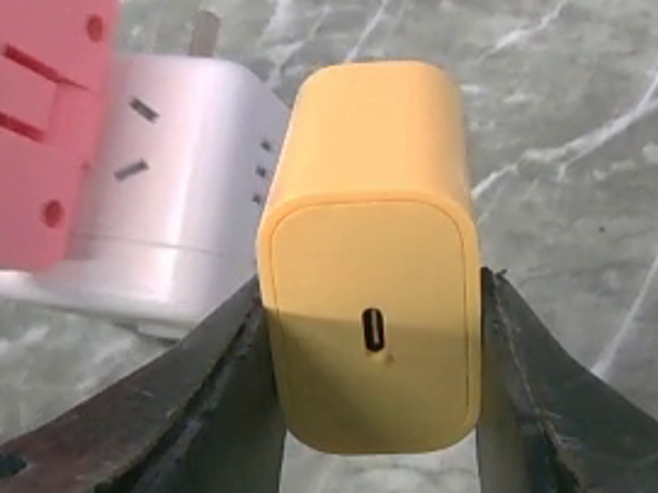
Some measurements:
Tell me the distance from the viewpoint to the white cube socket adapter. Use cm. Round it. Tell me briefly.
Around 20cm.
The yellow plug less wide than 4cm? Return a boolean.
True
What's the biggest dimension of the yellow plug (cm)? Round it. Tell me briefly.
I'd put the yellow plug at 6cm.
